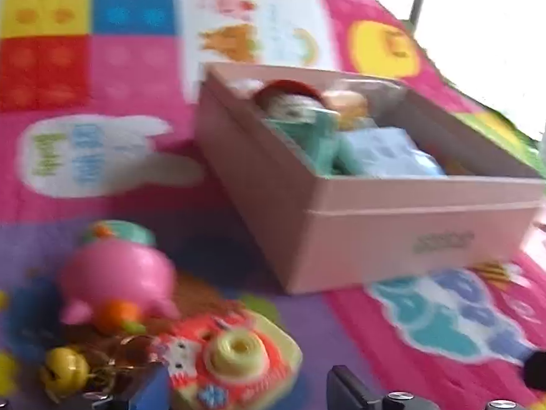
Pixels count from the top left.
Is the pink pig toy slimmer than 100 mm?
Yep.
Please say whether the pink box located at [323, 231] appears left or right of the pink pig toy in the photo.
right
